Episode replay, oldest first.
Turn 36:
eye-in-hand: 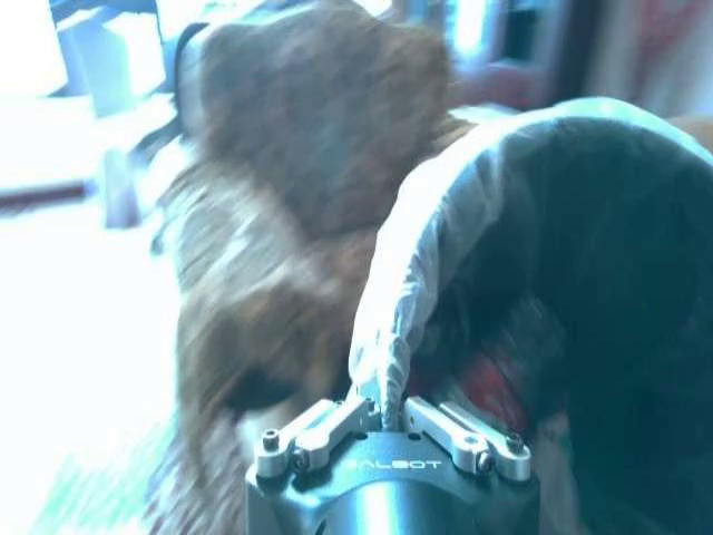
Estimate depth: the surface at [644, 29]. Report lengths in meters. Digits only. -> 1.73
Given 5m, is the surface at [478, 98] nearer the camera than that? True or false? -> true
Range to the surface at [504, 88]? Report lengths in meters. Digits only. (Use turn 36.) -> 2.19
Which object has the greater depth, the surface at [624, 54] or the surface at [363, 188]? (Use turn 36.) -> surface at [624, 54]
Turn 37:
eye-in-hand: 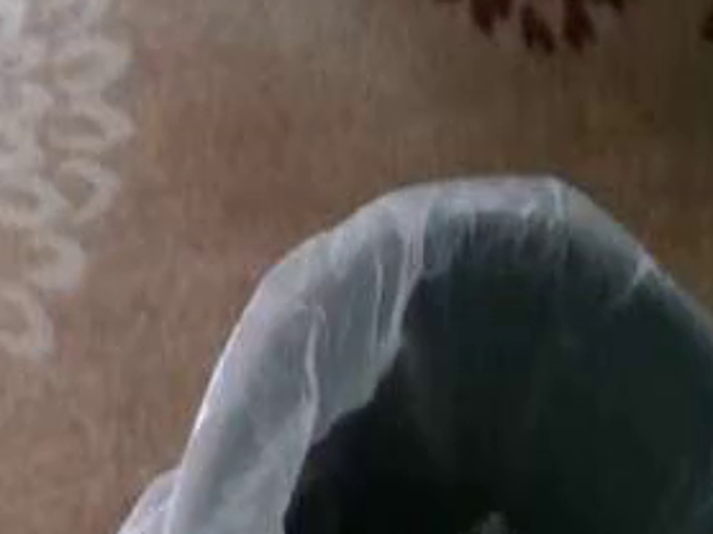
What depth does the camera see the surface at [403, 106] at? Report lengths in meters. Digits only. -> 0.64
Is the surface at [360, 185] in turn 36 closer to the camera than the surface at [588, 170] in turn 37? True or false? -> false
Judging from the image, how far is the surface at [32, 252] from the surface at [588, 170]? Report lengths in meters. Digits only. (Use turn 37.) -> 0.38
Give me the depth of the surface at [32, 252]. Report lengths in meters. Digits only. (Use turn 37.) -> 0.54
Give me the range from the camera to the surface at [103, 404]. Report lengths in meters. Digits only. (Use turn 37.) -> 0.54
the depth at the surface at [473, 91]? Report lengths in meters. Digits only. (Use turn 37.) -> 0.65
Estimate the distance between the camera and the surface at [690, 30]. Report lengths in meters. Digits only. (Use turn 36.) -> 1.70
